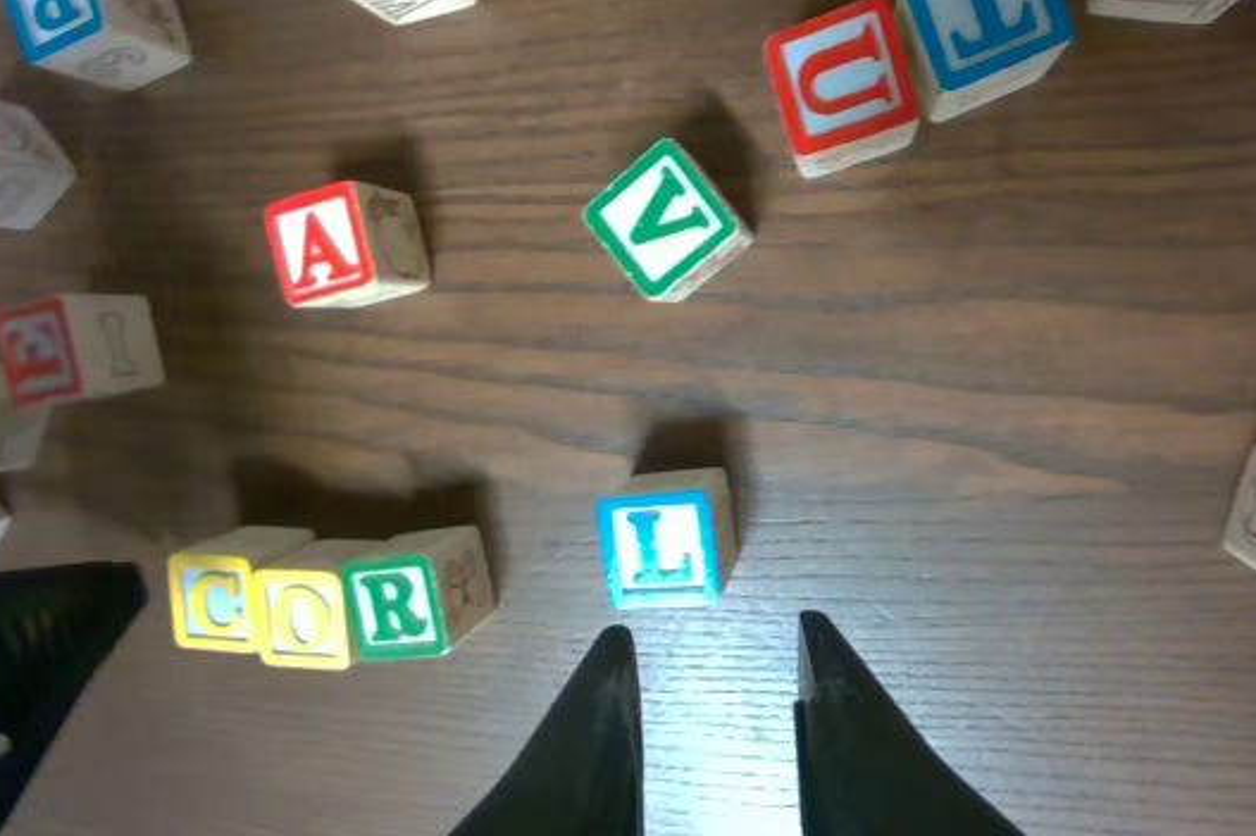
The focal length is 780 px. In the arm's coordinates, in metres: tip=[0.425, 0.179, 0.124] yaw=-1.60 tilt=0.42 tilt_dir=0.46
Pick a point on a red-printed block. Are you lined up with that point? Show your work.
Red-printed block: pixel (346, 232)
Going straight down, the gripper lands at: (790, 498)
Offset right in the picture ≈ -0.117 m
Offset up in the picture ≈ 0.074 m
Picture right, in the arm's axes = (cos(yaw), sin(yaw)) = (cos(-1.60), sin(-1.60)) = (-0.029, -1.000)
Picture up, in the arm's axes = (-sin(yaw), cos(yaw)) = (1.000, -0.029)
Move = offset right × picture right + offset up × picture up = -0.117 × (-0.029, -1.000) + 0.074 × (1.000, -0.029) = (0.077, 0.115) m
Target = tip + move = (0.425, 0.179) + (0.077, 0.115) = (0.502, 0.294) m
Distance to move = √(0.077² + 0.115²) = 0.138 m
Lined up (within 0.02 m)? 0.138 ≥ 0.02, so no
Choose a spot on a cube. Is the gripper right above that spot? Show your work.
Cube: pixel (96, 25)
Going straight down, the gripper lands at: (790, 498)
Offset right in the picture ≈ -0.194 m
Offset up in the picture ≈ 0.133 m
Picture right, in the arm's axes = (cos(yaw), sin(yaw)) = (cos(-1.60), sin(-1.60)) = (-0.029, -1.000)
Picture up, in the arm's axes = (-sin(yaw), cos(yaw)) = (1.000, -0.029)
Move = offset right × picture right + offset up × picture up = -0.194 × (-0.029, -1.000) + 0.133 × (1.000, -0.029) = (0.139, 0.190) m
Target = tip + move = (0.425, 0.179) + (0.139, 0.190) = (0.564, 0.369) m
Distance to move = √(0.139² + 0.190²) = 0.235 m
Lined up (within 0.02 m)? 0.235 ≥ 0.02, so no
